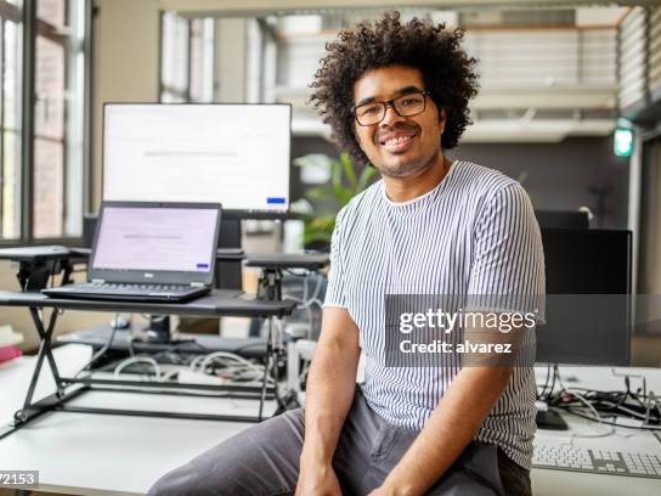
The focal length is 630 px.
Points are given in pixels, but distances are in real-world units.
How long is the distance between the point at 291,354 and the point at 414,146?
103 centimetres

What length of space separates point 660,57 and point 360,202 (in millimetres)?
6174

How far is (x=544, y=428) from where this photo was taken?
5.85 ft

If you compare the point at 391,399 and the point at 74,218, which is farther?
the point at 74,218

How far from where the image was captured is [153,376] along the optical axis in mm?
2359

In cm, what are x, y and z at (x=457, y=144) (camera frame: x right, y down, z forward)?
(33, -27, 165)

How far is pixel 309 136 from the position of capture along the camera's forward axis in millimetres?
10753

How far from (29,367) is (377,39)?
194 cm

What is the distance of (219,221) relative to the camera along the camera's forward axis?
1986mm

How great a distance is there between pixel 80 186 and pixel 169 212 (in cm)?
233

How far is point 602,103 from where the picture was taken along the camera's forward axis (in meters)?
8.09

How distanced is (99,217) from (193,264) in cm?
39

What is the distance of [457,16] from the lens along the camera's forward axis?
30.9 ft

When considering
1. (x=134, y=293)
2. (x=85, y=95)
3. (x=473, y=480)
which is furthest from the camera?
(x=85, y=95)

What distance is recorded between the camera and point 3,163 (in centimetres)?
334

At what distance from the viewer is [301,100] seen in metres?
8.03

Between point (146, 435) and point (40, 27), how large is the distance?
287cm

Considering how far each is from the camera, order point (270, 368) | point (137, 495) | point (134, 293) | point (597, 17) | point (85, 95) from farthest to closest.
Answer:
1. point (597, 17)
2. point (85, 95)
3. point (270, 368)
4. point (134, 293)
5. point (137, 495)

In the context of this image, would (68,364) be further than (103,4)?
No

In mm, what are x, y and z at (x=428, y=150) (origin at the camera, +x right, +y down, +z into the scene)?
(211, -211, 1358)

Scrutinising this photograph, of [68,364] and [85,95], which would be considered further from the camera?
[85,95]

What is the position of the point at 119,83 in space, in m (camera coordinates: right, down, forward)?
(-1.36, -1.06, 4.03)

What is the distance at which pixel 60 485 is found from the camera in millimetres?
1447
